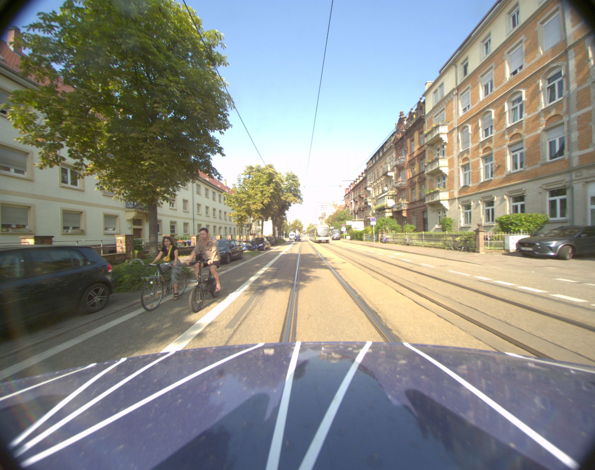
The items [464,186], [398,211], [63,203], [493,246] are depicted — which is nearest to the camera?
[63,203]

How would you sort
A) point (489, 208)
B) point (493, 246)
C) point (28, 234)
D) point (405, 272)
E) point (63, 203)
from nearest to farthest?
point (405, 272) → point (28, 234) → point (63, 203) → point (493, 246) → point (489, 208)

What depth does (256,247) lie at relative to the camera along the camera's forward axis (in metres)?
20.1

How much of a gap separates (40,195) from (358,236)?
3910 centimetres

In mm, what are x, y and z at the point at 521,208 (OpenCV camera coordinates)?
(17399, -2256, 16327)

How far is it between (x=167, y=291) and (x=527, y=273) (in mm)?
12359

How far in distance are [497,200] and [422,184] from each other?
11990 millimetres

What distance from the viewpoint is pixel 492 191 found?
18330 mm

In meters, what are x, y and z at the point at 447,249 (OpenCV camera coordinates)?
(11.08, 0.87, 15.57)

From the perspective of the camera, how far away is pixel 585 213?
1237cm

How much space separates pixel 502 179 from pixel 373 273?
1777 cm

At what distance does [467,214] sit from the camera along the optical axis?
22.1m

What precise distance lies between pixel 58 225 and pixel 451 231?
32.9m

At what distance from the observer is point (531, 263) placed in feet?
32.1

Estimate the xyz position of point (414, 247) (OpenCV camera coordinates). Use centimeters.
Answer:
(1063, 96, 1920)

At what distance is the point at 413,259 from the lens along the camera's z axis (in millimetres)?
12707

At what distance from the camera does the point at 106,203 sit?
1629 centimetres

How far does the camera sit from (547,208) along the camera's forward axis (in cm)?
1454

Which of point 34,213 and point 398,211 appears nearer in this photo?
point 34,213

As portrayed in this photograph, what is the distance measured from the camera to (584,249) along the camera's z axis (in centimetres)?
949

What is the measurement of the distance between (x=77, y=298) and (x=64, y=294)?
0.22 m

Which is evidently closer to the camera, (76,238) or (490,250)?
(490,250)

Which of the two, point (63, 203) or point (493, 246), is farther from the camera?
point (493, 246)
